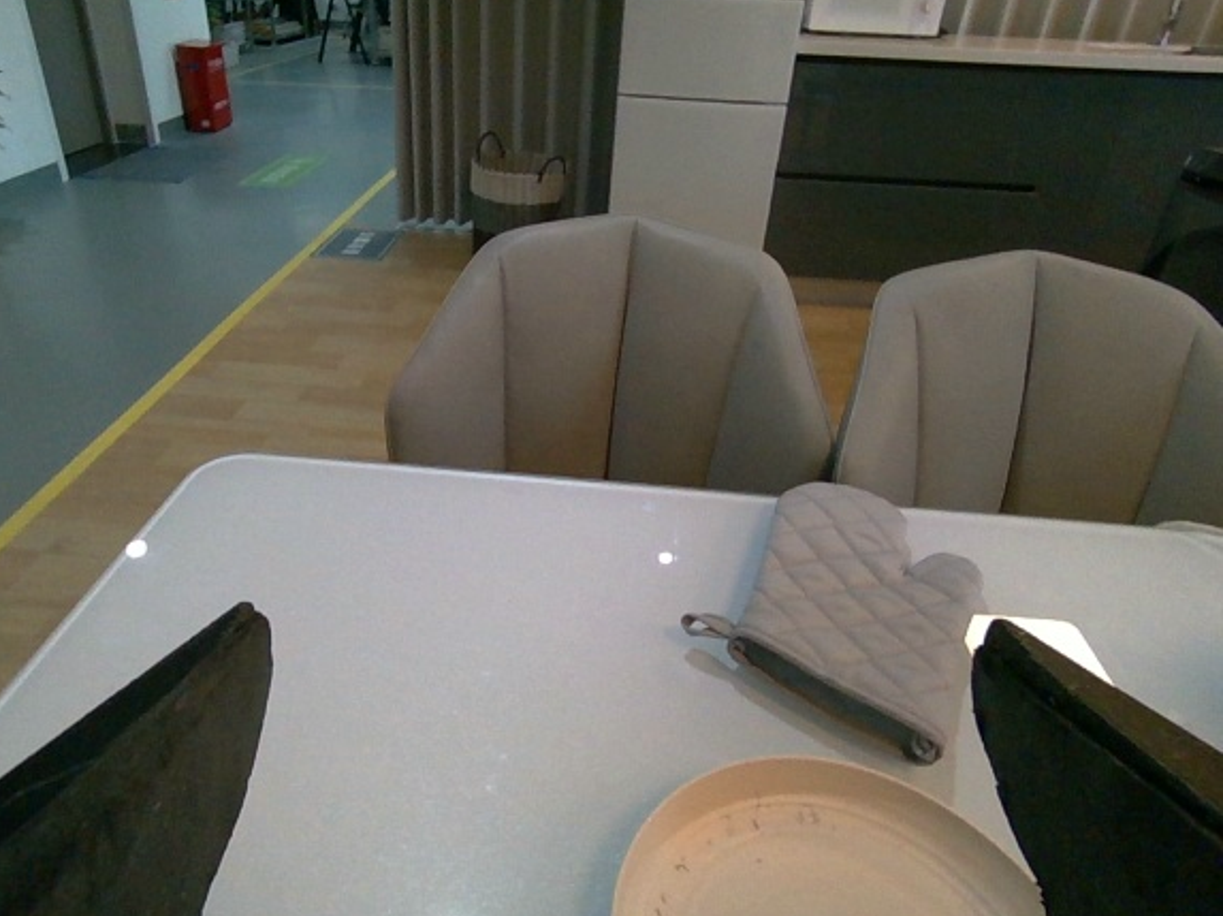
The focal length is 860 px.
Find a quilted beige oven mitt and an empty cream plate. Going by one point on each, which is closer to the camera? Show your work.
Quilted beige oven mitt: pixel (850, 609), depth ≈ 58.5 cm
Empty cream plate: pixel (818, 876), depth ≈ 43.4 cm
Comparison: 43.4 < 58.5
Closer: empty cream plate
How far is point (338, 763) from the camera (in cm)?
50.4
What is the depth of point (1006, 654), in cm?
9.4
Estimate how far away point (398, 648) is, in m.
0.596
